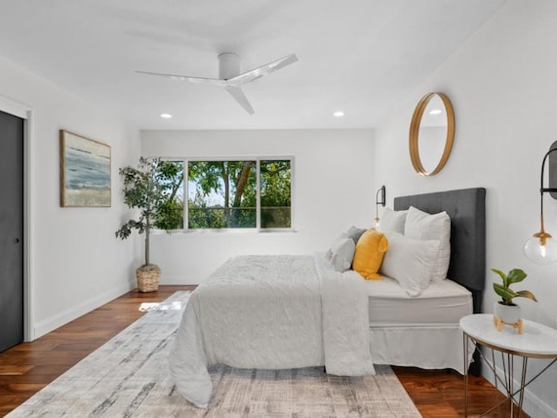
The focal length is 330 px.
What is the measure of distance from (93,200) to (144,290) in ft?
4.94

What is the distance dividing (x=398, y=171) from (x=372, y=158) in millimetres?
1200

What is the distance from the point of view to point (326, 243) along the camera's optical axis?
5212mm

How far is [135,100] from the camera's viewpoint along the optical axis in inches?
151

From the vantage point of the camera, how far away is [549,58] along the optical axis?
167 centimetres

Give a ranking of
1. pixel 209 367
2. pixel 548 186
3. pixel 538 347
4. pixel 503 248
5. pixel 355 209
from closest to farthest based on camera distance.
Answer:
pixel 538 347 < pixel 548 186 < pixel 503 248 < pixel 209 367 < pixel 355 209

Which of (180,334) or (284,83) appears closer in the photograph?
(180,334)

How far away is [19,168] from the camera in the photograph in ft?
10.0

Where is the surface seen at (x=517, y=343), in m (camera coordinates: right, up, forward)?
(1.08, -0.61, 1.45)

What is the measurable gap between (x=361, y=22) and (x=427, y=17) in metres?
0.43

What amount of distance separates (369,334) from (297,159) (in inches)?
134

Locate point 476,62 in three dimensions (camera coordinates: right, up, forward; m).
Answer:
(1.43, 1.06, 2.33)

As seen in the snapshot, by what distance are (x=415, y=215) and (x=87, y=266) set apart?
12.1ft

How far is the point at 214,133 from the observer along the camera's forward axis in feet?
17.3

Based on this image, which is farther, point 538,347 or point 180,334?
point 180,334

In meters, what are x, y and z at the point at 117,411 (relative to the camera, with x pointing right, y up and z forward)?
(-0.97, -1.22, 2.00)

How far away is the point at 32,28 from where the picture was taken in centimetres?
235

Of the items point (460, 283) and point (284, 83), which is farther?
point (284, 83)

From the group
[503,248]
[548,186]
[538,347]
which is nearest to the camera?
[538,347]

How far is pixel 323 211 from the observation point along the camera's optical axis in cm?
521

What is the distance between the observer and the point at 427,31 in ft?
7.59

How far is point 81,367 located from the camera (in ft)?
8.37

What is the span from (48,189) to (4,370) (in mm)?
1636
